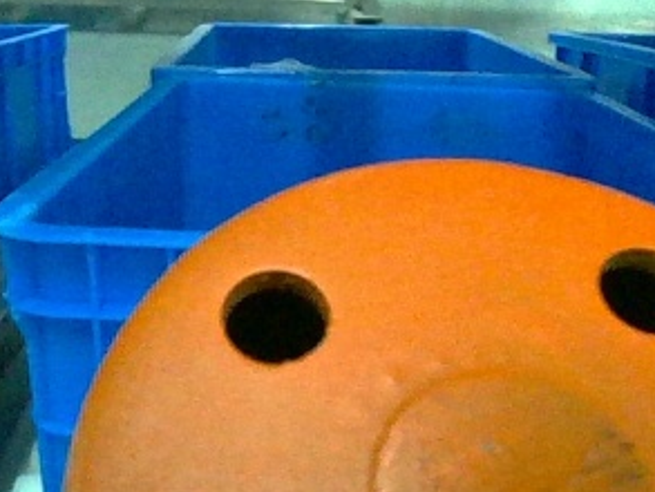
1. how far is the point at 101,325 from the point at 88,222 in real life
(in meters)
The Euclidean distance from the point at 88,222 to the point at 101,325 measures 0.116 meters.
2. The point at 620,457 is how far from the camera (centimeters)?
The range from the camera to the point at 620,457 is 7.5 centimeters.
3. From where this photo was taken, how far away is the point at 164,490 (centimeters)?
Along the camera's viewing axis, the point at 164,490 is 7.2 centimeters out.
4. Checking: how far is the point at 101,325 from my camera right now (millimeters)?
Along the camera's viewing axis, the point at 101,325 is 302 millimeters out.
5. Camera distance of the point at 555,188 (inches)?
The depth of the point at 555,188 is 3.7 inches.
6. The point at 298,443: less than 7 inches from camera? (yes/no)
Yes.
